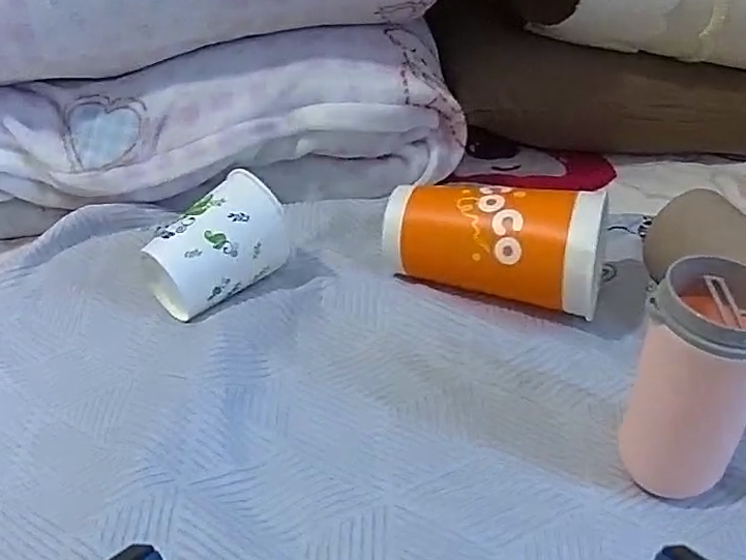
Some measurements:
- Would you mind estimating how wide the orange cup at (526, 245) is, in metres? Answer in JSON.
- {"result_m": 0.068}
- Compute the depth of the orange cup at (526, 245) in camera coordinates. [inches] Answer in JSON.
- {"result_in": 17.6}
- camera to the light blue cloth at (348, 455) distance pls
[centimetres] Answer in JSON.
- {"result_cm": 39.2}
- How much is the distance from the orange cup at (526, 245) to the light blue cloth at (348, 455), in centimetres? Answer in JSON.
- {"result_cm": 16.4}
